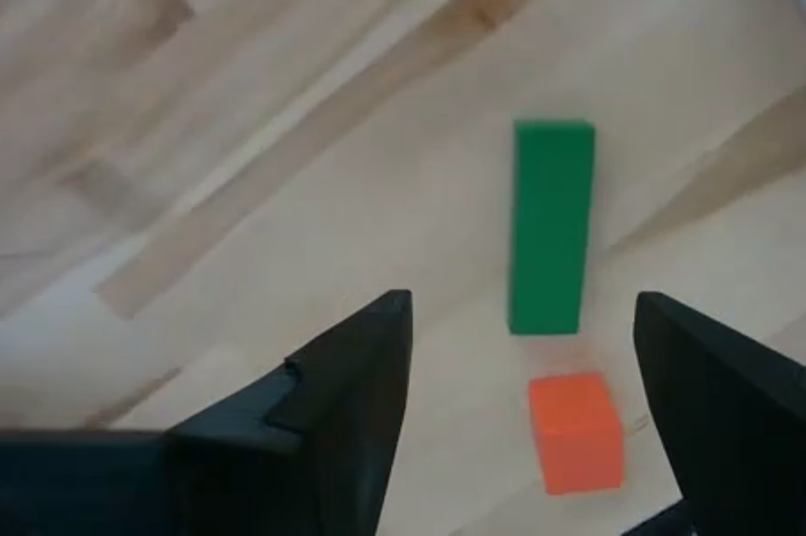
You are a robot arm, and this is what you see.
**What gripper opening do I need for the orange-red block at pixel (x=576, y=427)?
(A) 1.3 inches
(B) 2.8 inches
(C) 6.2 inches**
A

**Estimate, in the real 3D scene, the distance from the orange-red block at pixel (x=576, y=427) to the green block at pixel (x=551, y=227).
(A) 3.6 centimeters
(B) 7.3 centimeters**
B

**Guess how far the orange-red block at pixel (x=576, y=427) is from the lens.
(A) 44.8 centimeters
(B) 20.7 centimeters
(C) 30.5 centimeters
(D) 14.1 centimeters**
B

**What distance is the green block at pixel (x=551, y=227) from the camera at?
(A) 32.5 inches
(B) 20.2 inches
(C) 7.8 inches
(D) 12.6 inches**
C

